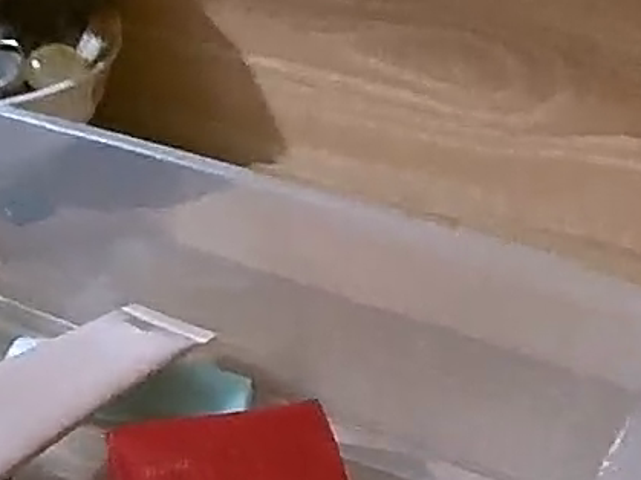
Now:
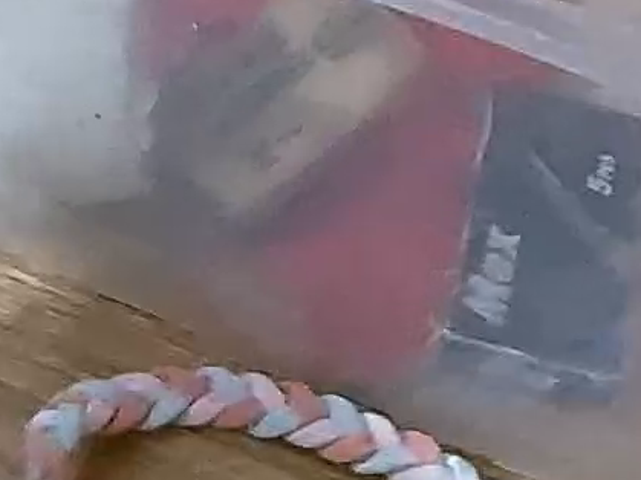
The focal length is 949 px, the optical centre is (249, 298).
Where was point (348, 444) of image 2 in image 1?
out of view
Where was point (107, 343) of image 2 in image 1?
out of view
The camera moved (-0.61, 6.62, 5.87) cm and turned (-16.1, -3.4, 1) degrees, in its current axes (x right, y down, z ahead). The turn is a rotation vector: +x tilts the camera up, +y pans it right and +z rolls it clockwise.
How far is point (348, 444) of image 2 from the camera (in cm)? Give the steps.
In image 1: out of view, so can't triangulate
Estimated depth ≈ 12.2 cm
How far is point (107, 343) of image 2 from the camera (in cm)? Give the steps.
In image 1: out of view, so can't triangulate
Estimated depth ≈ 13.9 cm
